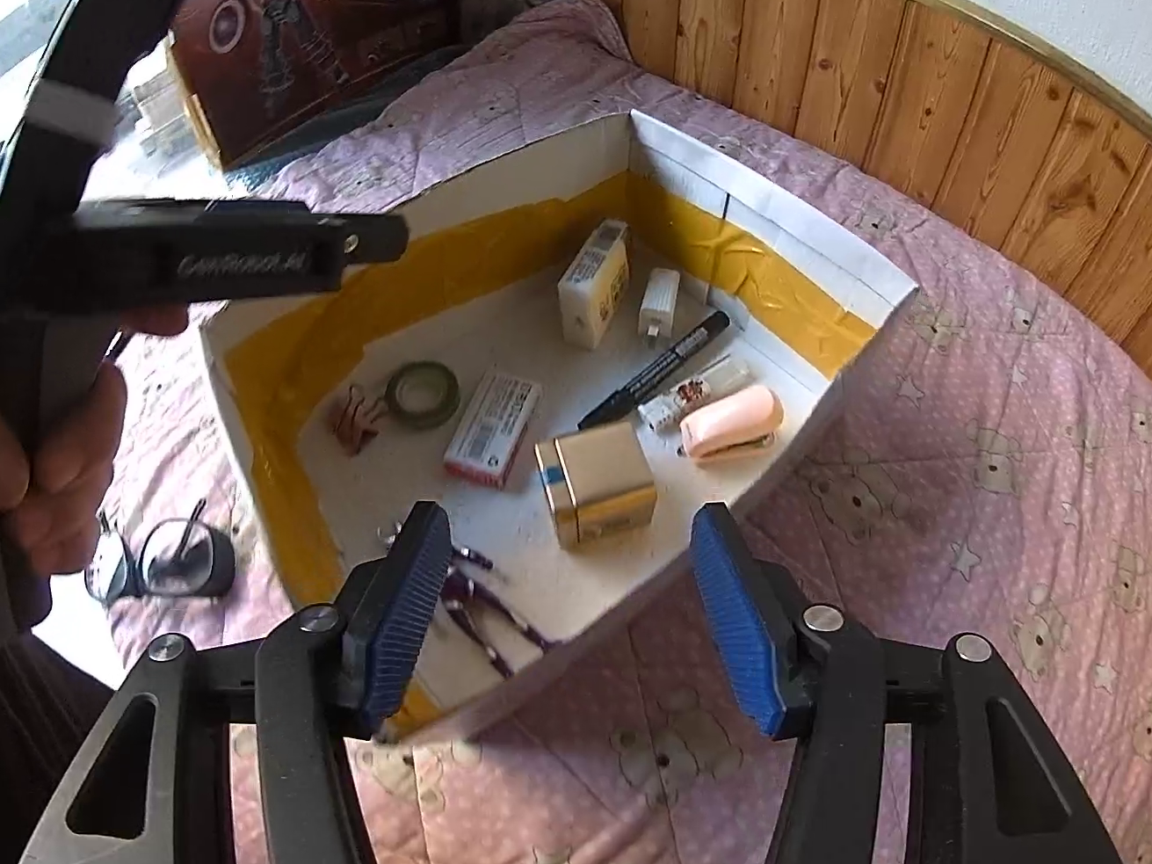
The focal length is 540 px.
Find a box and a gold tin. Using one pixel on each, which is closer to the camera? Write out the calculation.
Box: pixel (790, 235), depth ≈ 28.6 cm
Gold tin: pixel (601, 490), depth ≈ 25.4 cm
Comparison: 25.4 < 28.6
Closer to the camera: gold tin
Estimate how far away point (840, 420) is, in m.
0.325
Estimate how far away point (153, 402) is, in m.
0.351
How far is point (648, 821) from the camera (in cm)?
19.2
